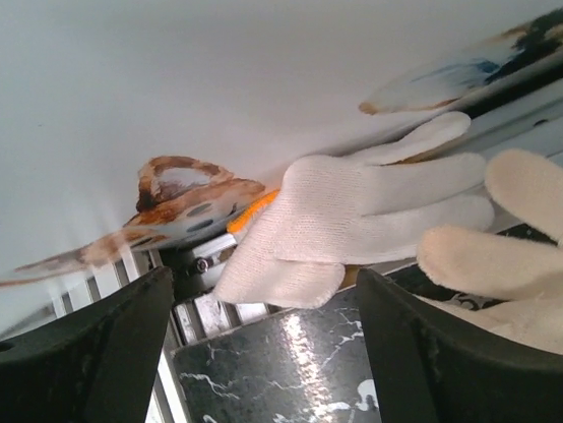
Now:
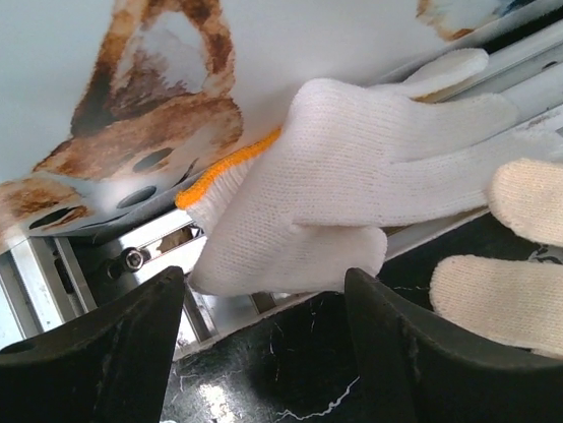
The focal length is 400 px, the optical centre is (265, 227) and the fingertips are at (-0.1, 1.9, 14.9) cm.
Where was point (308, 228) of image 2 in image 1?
[289, 263]
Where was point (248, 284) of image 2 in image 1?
[246, 297]
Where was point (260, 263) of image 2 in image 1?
[255, 284]
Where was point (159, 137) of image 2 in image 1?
[196, 201]
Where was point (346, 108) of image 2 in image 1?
[322, 178]
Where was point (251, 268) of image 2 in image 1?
[248, 287]
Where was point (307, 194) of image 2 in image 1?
[288, 241]
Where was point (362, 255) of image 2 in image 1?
[323, 286]
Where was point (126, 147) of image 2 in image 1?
[175, 209]
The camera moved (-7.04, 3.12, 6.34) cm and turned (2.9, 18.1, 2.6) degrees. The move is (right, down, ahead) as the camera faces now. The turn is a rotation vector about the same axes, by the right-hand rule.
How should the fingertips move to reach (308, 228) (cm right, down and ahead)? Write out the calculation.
Same point in image 1: (289, 263)
Lens distortion: small
With the camera's turn undone = (289, 263) rotated by (-2.9, -18.1, -2.6) degrees = (162, 287)
Shift in x = 162 - 308 = -146 px
Pixels from centre = 162 - 265 = -103 px
Depth = (focal length × move right - pixels from centre × move ahead) / shift = (400 × (-7.04) - (-103) × 6.34) / (-146) = (-2816 - (-653.02)) / (-146) = -2162.98 / (-146) = 14.8 cm
Right of the camera = (x - centre x) × depth / focal length = (308 - 265) × 14.8 / 400 = 1.6 cm
Down from the camera = (y - centre y) × depth / focal length = (228 - 227) × 14.8 / 400 = 0.0 cm
From the fingertips = (right, down, depth) - fingertips = (1.6, 0.0, 14.8) - (-0.1, 1.9, 14.9) = (1.7, -1.9, -0.1) cm
If I closed now, would that point be between the fingertips? maybe
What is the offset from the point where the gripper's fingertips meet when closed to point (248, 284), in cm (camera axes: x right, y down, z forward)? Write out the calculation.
Same point in image 1: (246, 297)
Lens distortion: small
With the camera's turn undone = (246, 297) rotated by (-2.9, -18.1, -2.6) degrees = (116, 328)
Shift in x = 116 - 248 = -132 px
Pixels from centre = 116 - 265 = -149 px
Depth = (focal length × move right - pixels from centre × move ahead) / shift = (400 × (-7.04) - (-149) × 6.34) / (-132) = (-2816 - (-944.66)) / (-132) = -1871.34 / (-132) = 14.2 cm
Right of the camera = (x - centre x) × depth / focal length = (248 - 265) × 14.2 / 400 = -0.6 cm
Down from the camera = (y - centre y) × depth / focal length = (284 - 227) × 14.2 / 400 = 2.0 cm
From the fingertips = (right, down, depth) - fingertips = (-0.6, 2.0, 14.2) - (-0.1, 1.9, 14.9) = (-0.5, 0.1, -0.7) cm
If I closed now, would that point be between the fingertips? yes
